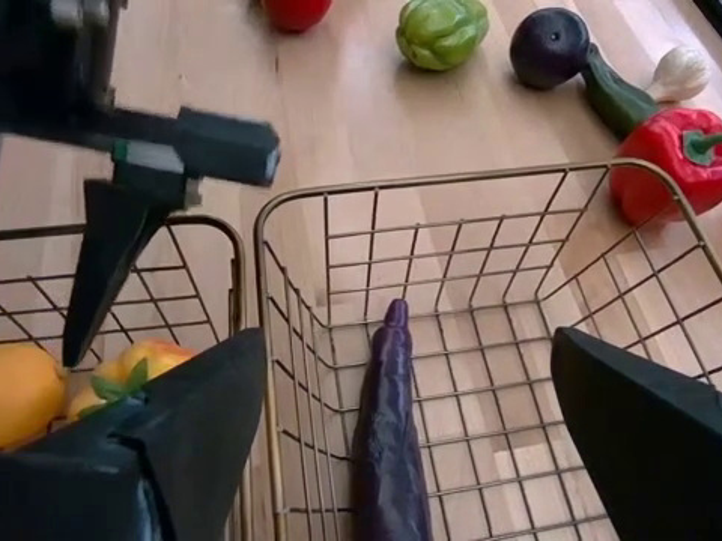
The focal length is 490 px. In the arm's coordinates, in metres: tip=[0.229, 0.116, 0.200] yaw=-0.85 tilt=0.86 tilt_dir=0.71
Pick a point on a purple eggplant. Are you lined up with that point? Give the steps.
Purple eggplant: pixel (387, 414)
Going straight down, the gripper lands at: (388, 457)
Offset right in the picture: about 0.000 m
Offset up in the picture: about 0.024 m
Picture right, in the arm's axes = (cos(yaw), sin(yaw)) = (cos(-0.85), sin(-0.85)) = (0.660, -0.751)
Picture up, in the arm's axes = (-sin(yaw), cos(yaw)) = (0.751, 0.660)
Move = offset right * picture right + offset up * picture up = 0.000 * (0.660, -0.751) + 0.024 * (0.751, 0.660) = (0.018, 0.016) m
New position = tip + move = (0.229, 0.116) + (0.018, 0.016) = (0.247, 0.132) m
Length of the move = sqrt(0.018^2 + 0.016^2) = 0.024 m
Lined up (within 0.02 m)? 0.024 >= 0.02, so no
